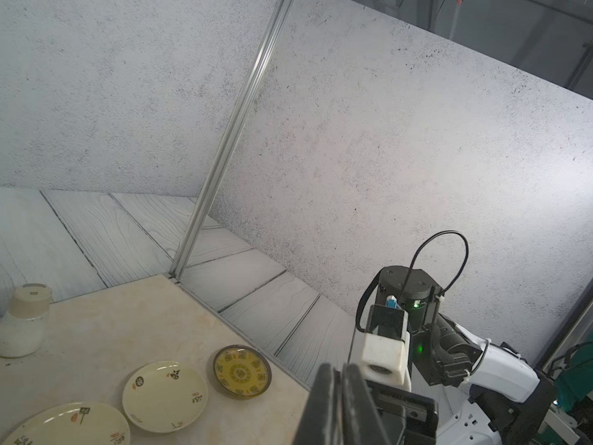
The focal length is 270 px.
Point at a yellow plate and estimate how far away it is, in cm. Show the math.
Location: (240, 366)
Edge pixels: (217, 354), (267, 387)
Size in pixels = √((267 − 217)² + (387 − 354)²) = 60 px
Physical size ≈ 14.7 cm
Depth = focal length × physical size / size in pixels = 270 × 14.7 / 60 = 66.2 cm
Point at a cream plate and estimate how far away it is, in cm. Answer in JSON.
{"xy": [164, 393], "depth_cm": 54.5}
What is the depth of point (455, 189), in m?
0.694
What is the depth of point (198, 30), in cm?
61.4
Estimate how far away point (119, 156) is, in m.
0.602
